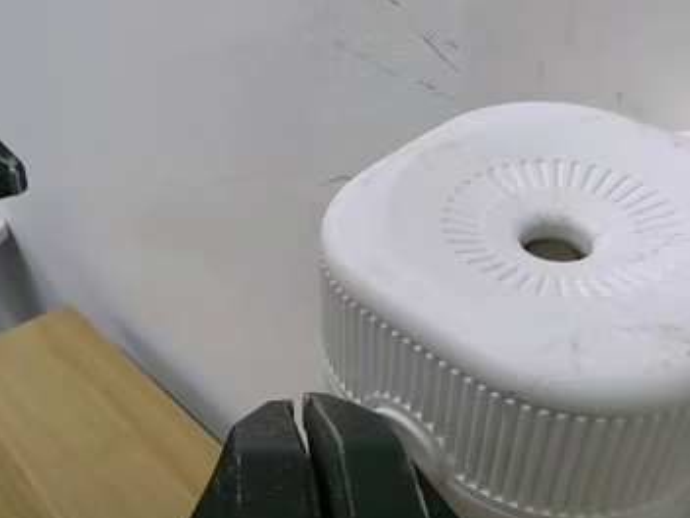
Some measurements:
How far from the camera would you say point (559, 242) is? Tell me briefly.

Depth: 109 mm.

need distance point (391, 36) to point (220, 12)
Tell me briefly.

Approximately 90 mm.

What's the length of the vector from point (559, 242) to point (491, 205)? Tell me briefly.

roughly 10 mm

